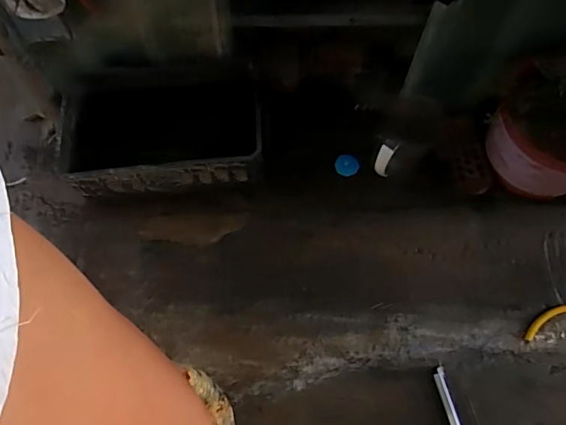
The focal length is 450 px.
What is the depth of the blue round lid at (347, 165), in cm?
138.1
